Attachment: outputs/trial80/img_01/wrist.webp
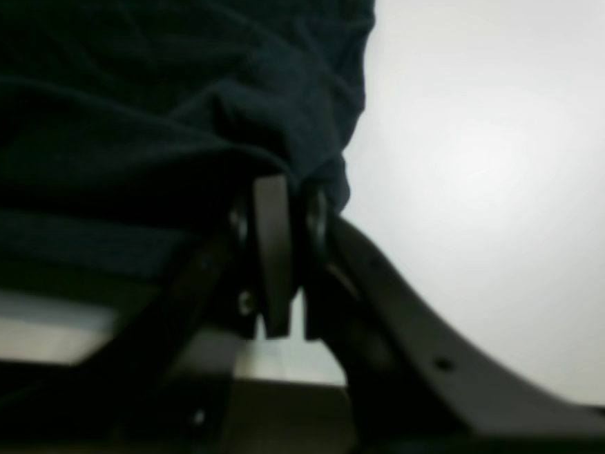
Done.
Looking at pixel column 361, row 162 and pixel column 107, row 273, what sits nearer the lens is pixel column 107, row 273.
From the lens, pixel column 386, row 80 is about 6.0 in away.
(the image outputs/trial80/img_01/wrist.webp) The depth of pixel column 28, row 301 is 5.0 in.
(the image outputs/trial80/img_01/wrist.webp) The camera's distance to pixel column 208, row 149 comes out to 5.1 in.
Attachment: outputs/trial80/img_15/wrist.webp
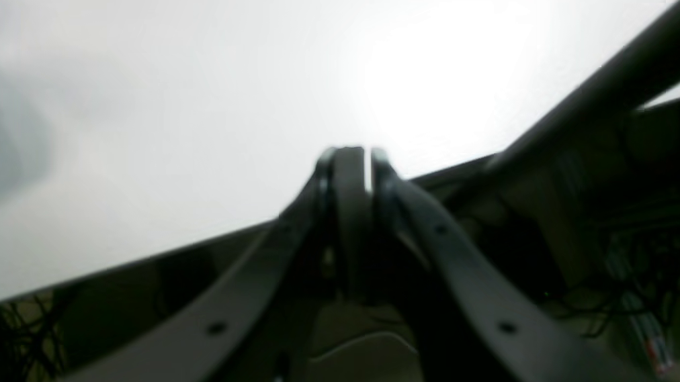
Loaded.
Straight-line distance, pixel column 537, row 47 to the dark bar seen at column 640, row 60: 6.3 in.
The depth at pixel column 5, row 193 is 8.4 in.
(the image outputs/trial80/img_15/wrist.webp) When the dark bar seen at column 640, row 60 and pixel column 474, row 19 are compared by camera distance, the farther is pixel column 474, row 19.
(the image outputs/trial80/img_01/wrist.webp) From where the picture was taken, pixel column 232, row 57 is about 5.6 in away.
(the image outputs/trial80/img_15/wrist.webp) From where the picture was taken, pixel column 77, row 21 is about 9.4 in away.
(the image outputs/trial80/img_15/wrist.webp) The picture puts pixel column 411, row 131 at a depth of 8.9 in.
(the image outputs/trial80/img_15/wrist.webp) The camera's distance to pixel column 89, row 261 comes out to 8.1 in.
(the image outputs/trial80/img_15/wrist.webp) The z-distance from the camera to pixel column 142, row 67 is 9.2 in.
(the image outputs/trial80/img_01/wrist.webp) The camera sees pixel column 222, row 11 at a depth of 5.7 in.
